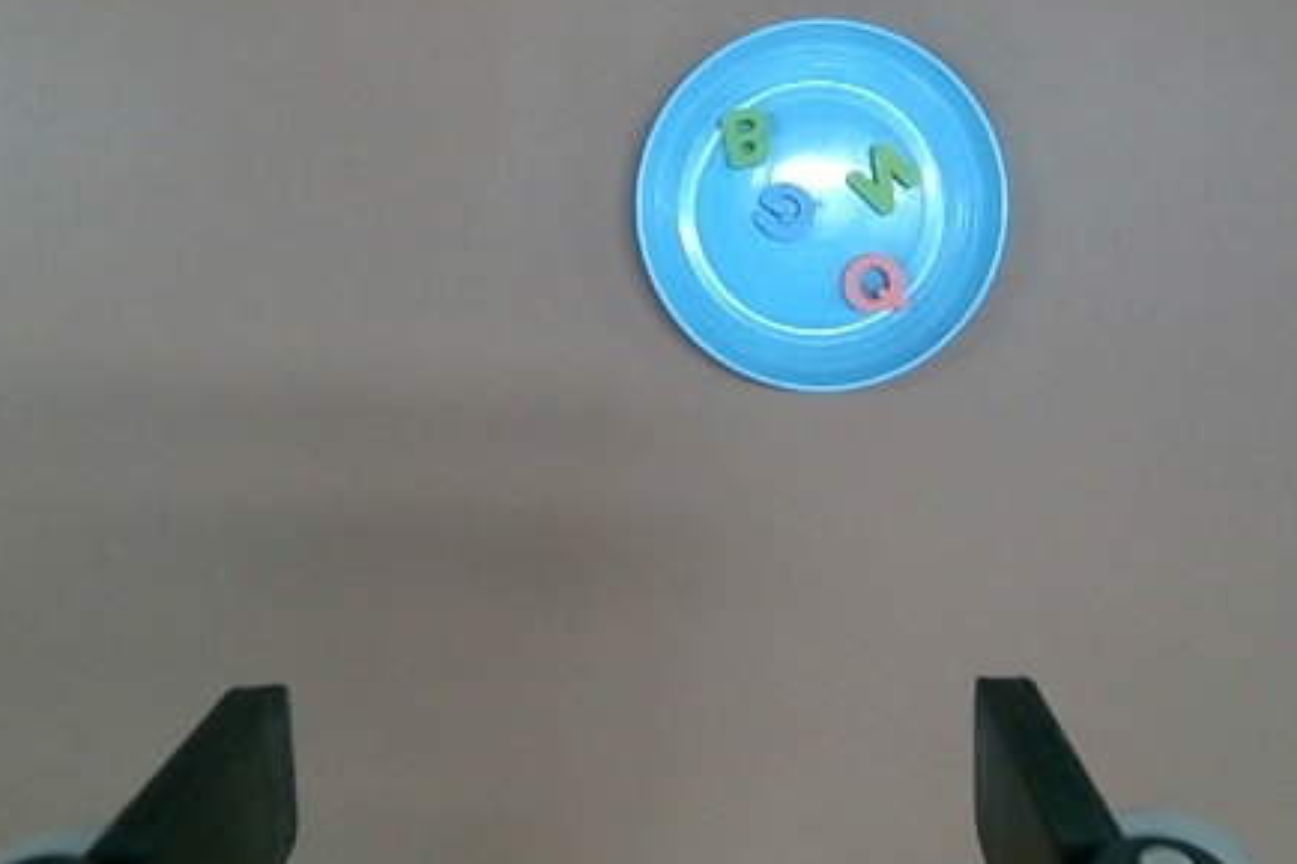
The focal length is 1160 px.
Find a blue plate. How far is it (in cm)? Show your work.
Position in the image: (817, 183)
Edge pixels: (821, 19), (821, 390)
Apparent size = 390 − 19 = 371 px
Physical size ≈ 19.8 cm
Distance from the camera = focal length × physical size / apparent size = 1160 × 19.8 / 371 = 61.9 cm
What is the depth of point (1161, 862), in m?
0.103
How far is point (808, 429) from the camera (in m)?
0.640
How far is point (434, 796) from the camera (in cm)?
64.5
